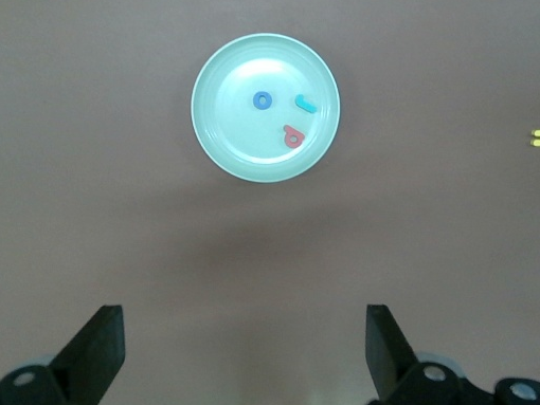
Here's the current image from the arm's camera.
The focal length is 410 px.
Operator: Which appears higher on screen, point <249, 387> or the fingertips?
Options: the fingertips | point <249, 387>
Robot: the fingertips
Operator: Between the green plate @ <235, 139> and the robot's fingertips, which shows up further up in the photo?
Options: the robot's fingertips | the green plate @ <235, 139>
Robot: the green plate @ <235, 139>
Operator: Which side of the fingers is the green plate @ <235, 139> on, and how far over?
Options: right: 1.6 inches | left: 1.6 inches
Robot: left: 1.6 inches
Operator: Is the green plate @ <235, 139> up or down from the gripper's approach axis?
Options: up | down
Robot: up
